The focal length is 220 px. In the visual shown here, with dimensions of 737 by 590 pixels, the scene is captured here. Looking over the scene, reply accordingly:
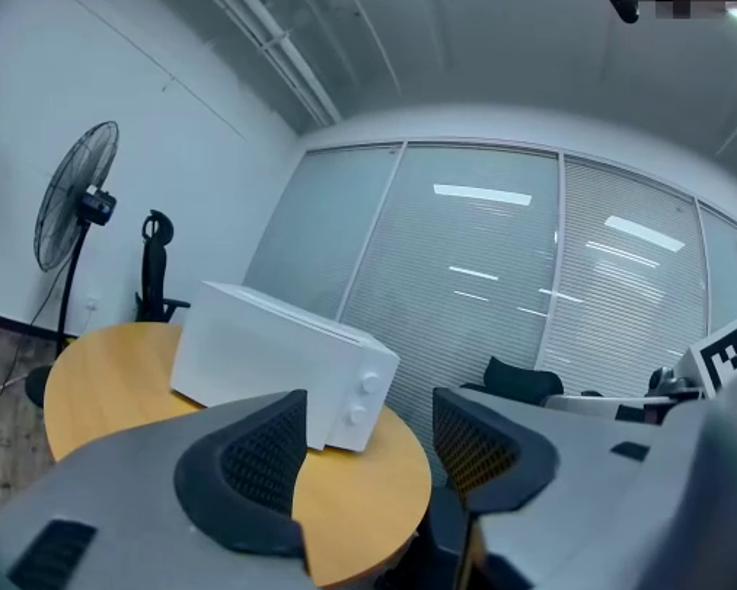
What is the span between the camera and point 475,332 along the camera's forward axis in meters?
1.02

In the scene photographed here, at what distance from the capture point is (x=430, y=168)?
1340mm

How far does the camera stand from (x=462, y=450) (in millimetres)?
73

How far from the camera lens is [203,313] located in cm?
37.5

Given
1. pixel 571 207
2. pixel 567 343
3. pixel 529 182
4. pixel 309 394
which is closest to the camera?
pixel 309 394

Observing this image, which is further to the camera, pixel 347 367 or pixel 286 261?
pixel 286 261

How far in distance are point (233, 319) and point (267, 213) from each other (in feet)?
5.96

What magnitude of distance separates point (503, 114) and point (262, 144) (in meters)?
2.12

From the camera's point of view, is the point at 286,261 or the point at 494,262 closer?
the point at 494,262

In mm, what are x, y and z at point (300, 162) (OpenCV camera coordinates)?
(-681, -1313, 1926)

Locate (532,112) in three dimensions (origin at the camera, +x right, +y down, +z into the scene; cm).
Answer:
(123.0, -135.3, 110.1)

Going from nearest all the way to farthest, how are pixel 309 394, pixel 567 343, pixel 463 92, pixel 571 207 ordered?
pixel 309 394
pixel 567 343
pixel 571 207
pixel 463 92

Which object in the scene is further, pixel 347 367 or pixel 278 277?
pixel 278 277

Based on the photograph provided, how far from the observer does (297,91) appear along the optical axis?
152.0 centimetres

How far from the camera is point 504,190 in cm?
110.3

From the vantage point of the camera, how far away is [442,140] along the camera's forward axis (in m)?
1.33

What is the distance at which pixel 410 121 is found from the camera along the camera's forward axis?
59.45 inches

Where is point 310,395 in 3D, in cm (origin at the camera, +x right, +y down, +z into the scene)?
(-11.3, 19.8, 40.8)

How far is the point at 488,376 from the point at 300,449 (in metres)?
0.90

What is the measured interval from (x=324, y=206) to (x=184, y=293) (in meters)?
1.34

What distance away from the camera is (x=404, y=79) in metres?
1.69

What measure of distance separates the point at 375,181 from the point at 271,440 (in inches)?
66.21

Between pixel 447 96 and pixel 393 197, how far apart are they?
1.18m
